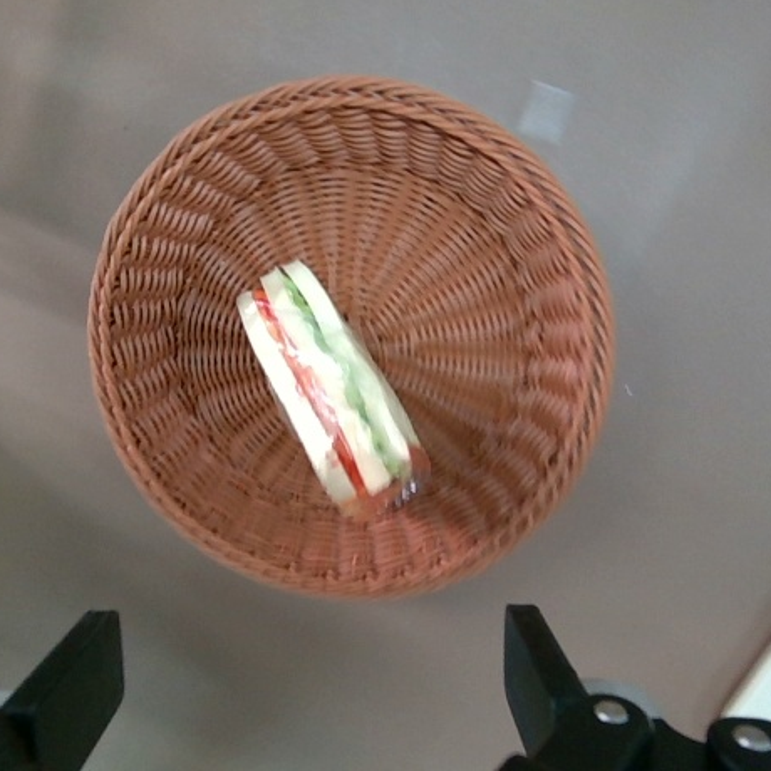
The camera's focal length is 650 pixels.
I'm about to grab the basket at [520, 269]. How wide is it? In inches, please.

About 11.5 inches.

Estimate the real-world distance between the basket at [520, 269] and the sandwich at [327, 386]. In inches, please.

roughly 5.5 inches

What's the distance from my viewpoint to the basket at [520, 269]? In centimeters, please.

Approximately 38.4 centimeters.

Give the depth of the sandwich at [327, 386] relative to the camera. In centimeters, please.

Around 33.3 centimeters.

